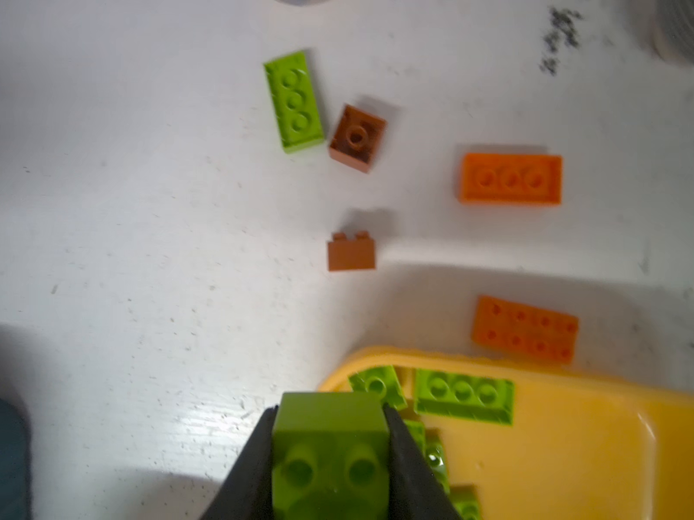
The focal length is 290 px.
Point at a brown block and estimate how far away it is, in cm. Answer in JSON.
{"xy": [353, 148], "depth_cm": 20.6}
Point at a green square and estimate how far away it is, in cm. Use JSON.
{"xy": [460, 396], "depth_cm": 20.1}
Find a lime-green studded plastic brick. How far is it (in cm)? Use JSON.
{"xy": [286, 71], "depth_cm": 21.6}
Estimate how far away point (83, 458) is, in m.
0.237
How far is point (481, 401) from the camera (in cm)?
19.6
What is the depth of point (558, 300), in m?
0.207
